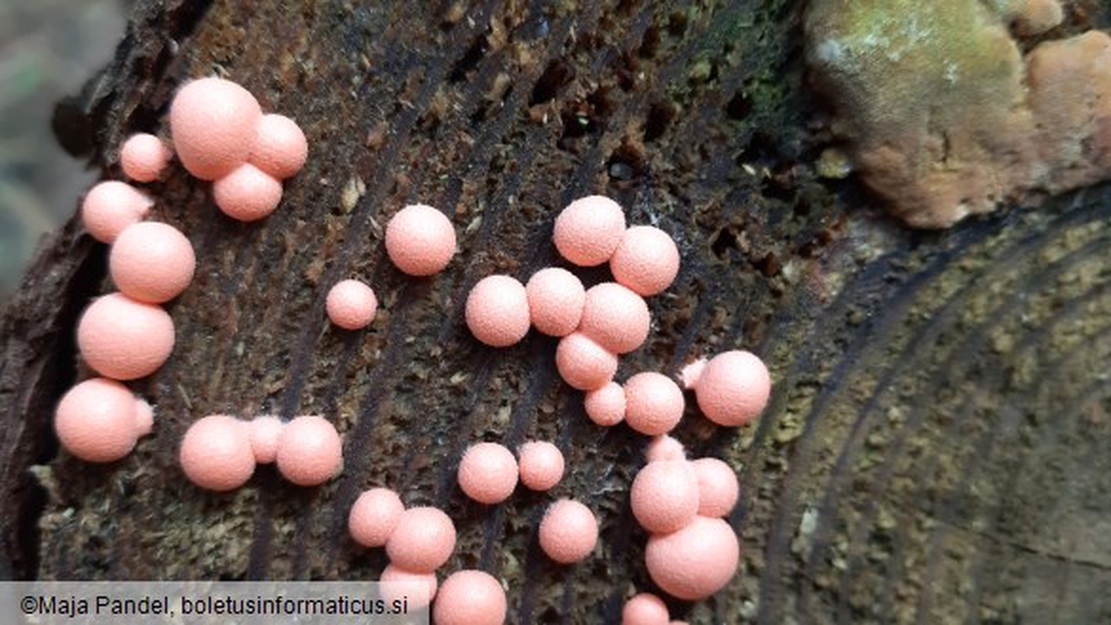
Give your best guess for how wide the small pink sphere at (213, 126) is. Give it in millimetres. 10
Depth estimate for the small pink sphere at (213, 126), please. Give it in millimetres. 126
